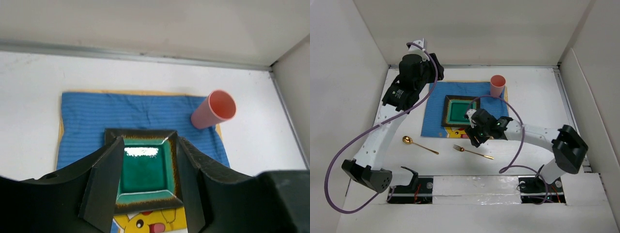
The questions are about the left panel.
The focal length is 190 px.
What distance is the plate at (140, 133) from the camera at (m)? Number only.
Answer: 0.517
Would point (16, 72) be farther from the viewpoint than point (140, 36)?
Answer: Nope.
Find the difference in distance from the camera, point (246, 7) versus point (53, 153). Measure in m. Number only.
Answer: 0.088
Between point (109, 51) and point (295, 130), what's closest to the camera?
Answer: point (109, 51)
